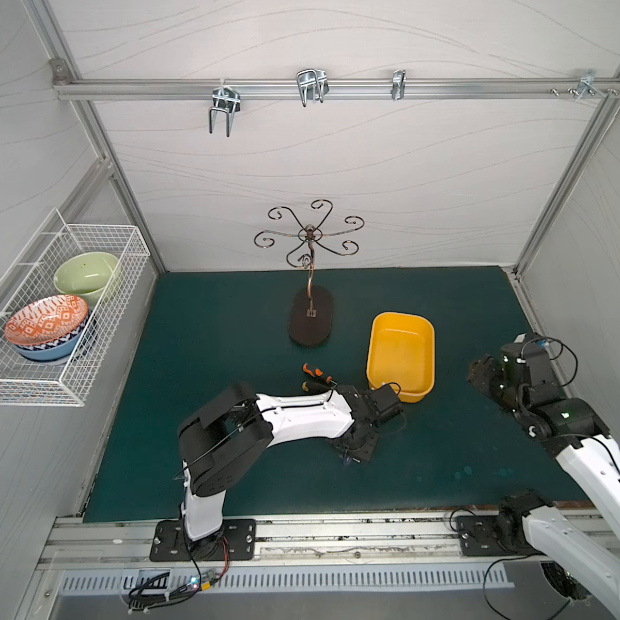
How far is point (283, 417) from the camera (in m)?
0.514
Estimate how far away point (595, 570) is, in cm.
51.5
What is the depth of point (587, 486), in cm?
49.1
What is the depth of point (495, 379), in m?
0.689
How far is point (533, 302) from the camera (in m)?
1.217
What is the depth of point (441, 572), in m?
0.987
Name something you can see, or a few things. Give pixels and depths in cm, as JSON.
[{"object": "white vent strip", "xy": [409, 577], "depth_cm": 71.6}, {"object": "copper scroll hook stand", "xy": [301, 256], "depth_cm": 79.8}, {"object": "green ceramic bowl", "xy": [87, 274], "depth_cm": 75.0}, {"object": "orange patterned bowl", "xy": [58, 315], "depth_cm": 65.7}, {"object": "blue bowl", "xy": [61, 348], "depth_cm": 58.1}]
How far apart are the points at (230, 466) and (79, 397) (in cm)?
31.2
